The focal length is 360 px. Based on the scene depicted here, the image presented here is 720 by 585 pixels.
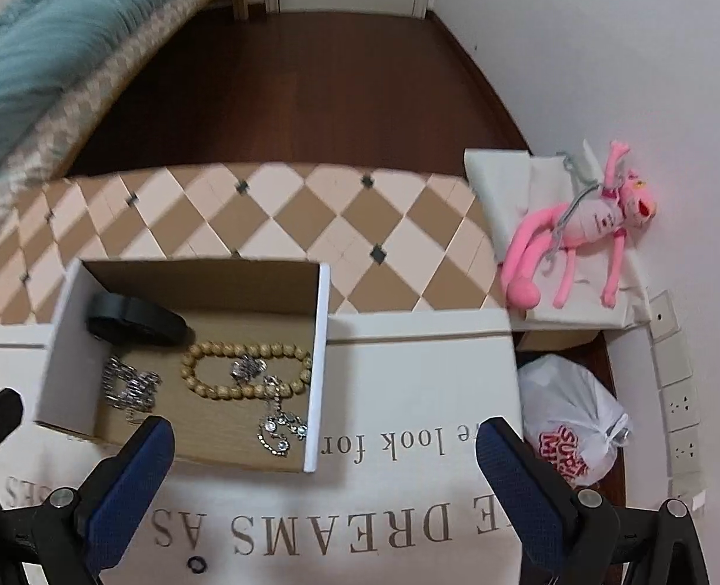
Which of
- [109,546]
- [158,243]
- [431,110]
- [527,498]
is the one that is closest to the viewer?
[109,546]

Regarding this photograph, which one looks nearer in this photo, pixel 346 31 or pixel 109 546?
pixel 109 546

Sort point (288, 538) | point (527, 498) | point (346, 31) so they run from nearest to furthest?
point (527, 498) → point (288, 538) → point (346, 31)

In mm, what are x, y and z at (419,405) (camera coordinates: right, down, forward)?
(44, 80, 248)

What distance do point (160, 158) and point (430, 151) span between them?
83.8 centimetres

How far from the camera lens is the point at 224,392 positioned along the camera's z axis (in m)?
0.231

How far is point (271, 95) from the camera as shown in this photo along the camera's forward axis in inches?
44.94

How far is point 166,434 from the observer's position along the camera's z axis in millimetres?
89

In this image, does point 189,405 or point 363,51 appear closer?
point 189,405

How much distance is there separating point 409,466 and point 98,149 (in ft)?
4.439

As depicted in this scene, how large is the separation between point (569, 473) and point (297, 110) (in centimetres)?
123.8

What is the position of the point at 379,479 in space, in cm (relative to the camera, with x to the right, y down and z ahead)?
(1.6, 12.5, 22.0)

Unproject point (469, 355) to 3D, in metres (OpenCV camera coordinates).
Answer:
(0.085, 0.048, 0.271)

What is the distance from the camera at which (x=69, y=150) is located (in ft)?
1.394

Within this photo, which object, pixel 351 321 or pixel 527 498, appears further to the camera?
pixel 351 321

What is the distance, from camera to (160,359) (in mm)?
239

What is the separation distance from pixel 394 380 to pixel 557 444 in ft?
1.497

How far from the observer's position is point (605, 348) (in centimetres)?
70.0

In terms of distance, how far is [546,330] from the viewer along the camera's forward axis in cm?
62.0

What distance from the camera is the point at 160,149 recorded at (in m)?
0.971

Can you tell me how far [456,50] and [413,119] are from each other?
729 millimetres

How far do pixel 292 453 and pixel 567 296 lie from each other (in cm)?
59.1

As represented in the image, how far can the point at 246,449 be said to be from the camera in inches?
8.63
